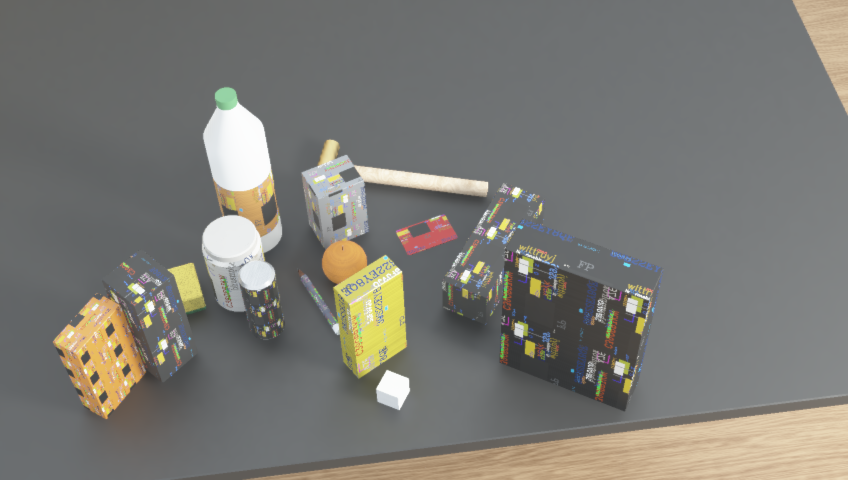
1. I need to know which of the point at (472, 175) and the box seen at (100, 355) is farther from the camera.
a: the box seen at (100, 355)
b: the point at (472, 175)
b
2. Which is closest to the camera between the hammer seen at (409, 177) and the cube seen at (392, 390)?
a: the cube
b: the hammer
a
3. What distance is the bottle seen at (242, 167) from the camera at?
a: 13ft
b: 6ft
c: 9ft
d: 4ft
b
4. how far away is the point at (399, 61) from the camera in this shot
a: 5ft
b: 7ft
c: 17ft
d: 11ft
b
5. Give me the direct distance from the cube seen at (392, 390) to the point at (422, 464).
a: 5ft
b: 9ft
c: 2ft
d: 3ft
d
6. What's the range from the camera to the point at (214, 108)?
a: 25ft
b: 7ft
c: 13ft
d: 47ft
b
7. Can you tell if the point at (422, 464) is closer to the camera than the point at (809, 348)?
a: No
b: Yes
a
